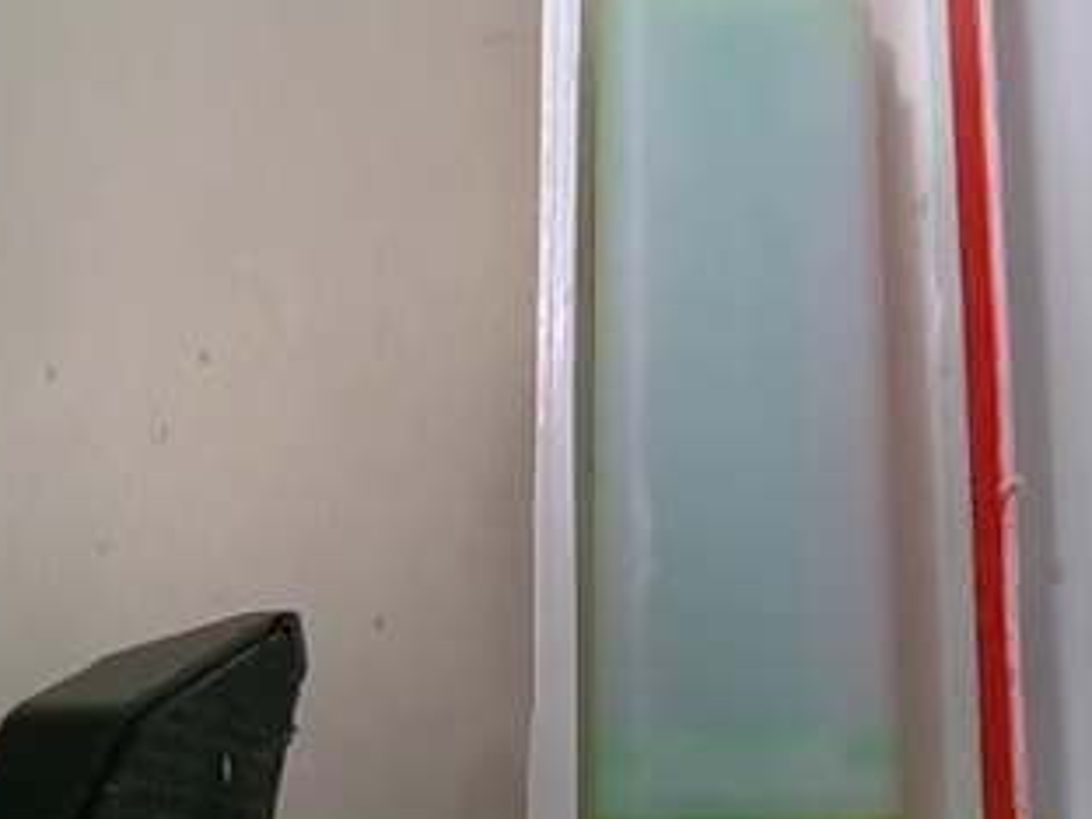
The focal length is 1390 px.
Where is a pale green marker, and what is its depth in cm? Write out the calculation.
Location: (743, 631)
Opposite edges: (586, 607), (894, 607)
Size in the image = 894 - 586 = 308 px
True size ≈ 2.8 cm
Depth = focal length * true size / size in the image = 1390 * 2.8 / 308 = 12.6 cm
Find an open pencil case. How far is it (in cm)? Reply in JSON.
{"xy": [572, 390], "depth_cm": 12.7}
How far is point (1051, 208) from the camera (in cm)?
13.9
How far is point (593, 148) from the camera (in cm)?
13.1
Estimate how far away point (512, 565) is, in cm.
14.0
